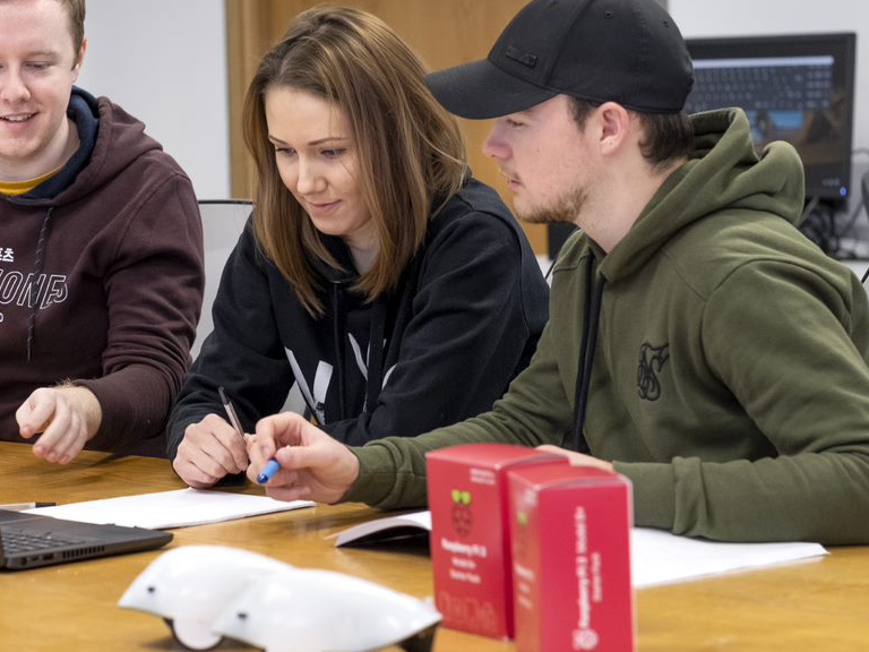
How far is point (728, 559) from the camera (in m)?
3.072
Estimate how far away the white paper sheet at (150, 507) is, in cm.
339.3
